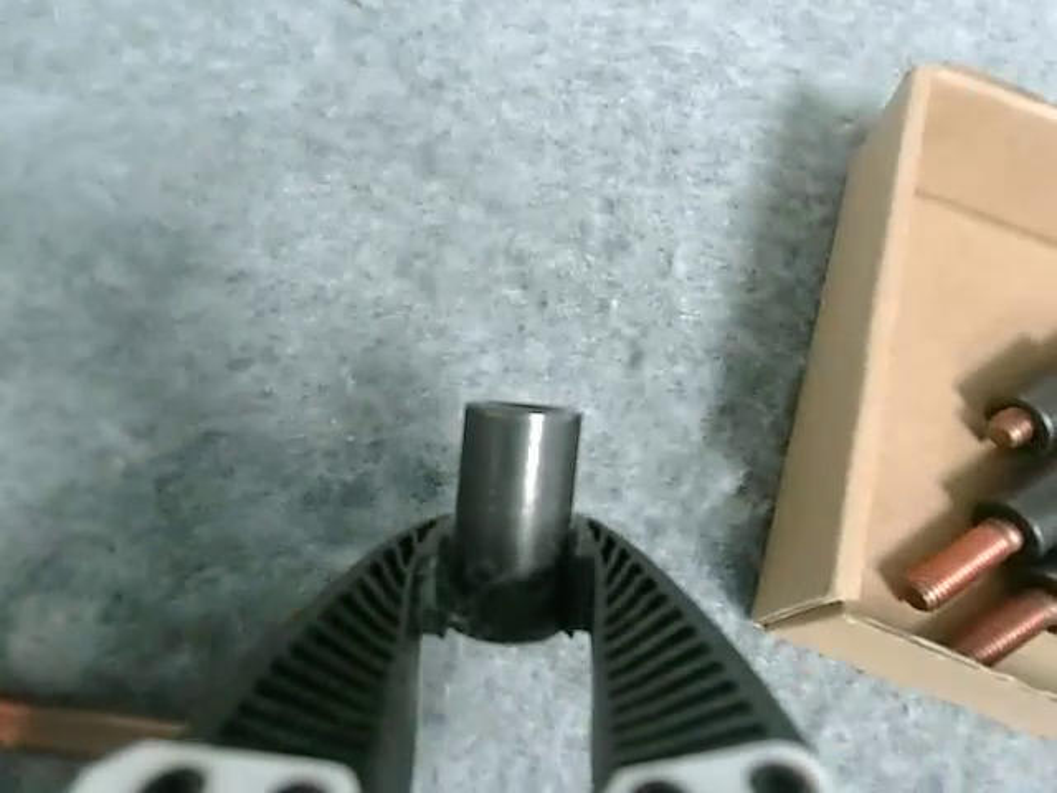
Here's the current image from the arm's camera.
The answer for where the cardboard box at (937, 314) is vertically in the image relative to the copper bolt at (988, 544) is up.
To reach the horizontal middle of the picture, the cardboard box at (937, 314) must slide left.
